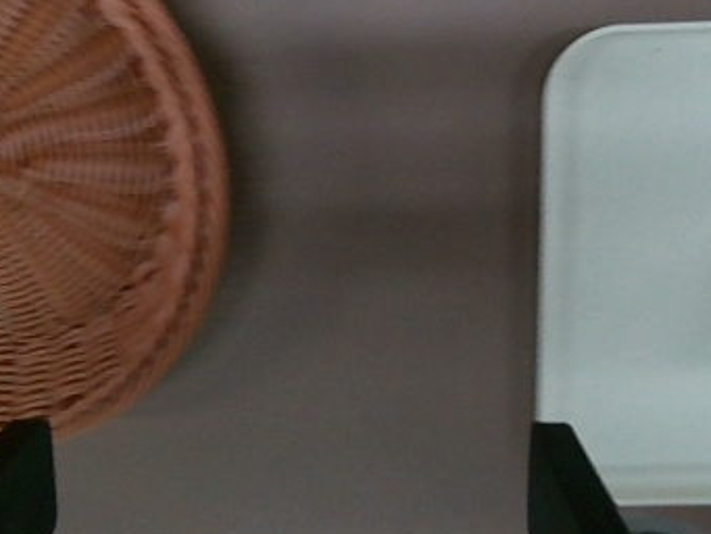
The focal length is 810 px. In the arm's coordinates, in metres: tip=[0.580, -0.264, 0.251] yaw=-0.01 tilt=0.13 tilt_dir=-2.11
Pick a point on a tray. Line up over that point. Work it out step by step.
Tray: at (687, 268)
Where the gripper would land: (362, 139)
Error right in the picture ≈ 0.166 m
Error up in the picture ≈ -0.067 m
Picture right, in the arm's axes = (cos(yaw), sin(yaw)) = (cos(-0.01), sin(-0.01)) = (1.000, -0.010)
Picture up, in the arm's axes = (-sin(yaw), cos(yaw)) = (0.010, 1.000)
Move = error right × picture right + error up × picture up = 0.166 × (1.000, -0.010) + (-0.067) × (0.010, 1.000) = (0.165, -0.069) m
New position = tip + move = (0.580, -0.264) + (0.165, -0.069) = (0.745, -0.333) m
Length of the move = √(0.165² + (-0.069)²) = 0.179 m
Lined up before the move (within 0.02 m)? 0.179 ≥ 0.02, so no
